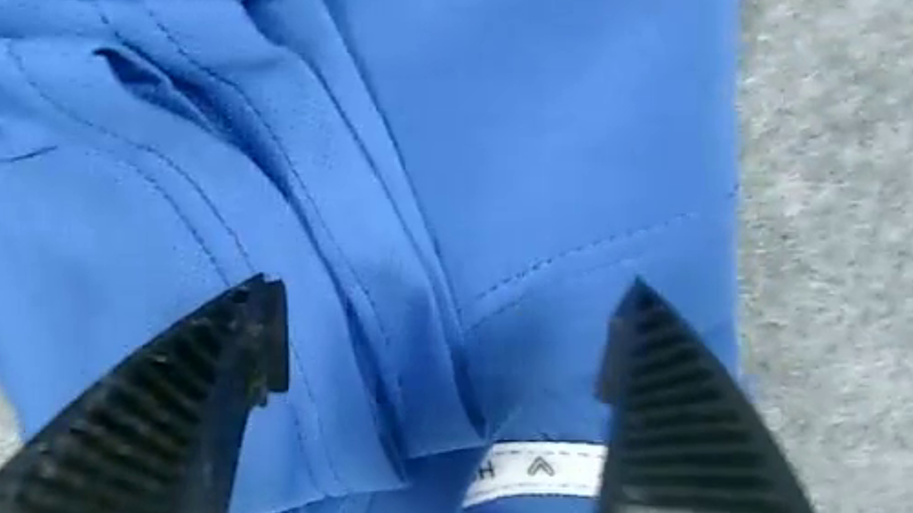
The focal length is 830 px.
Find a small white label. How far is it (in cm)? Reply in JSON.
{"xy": [541, 462], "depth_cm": 16.8}
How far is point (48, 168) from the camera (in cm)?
15.0
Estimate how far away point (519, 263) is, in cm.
16.1
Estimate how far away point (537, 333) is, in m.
0.165
